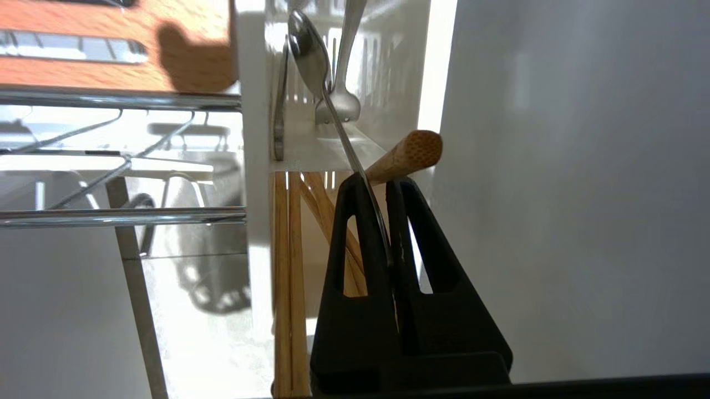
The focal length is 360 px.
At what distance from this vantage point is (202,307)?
0.803m

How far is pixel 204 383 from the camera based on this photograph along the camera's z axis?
87.2 centimetres

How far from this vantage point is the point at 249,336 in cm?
85.1

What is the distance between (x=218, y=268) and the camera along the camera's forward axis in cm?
77.9

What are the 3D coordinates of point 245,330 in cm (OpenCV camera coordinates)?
(-25.2, 30.2, 84.6)

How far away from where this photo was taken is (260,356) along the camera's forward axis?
87.6 centimetres

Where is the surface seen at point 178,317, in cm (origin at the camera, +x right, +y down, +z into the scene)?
(-38.8, 25.8, 80.0)

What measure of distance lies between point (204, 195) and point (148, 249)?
160 millimetres

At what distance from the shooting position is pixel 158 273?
76.2 cm

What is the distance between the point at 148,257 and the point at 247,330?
0.273m

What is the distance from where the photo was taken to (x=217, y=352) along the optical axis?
0.850 m

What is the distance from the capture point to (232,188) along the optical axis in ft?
2.423

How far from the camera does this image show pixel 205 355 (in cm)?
84.7

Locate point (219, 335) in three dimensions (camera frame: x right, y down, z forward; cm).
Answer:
(-31.0, 31.0, 83.5)
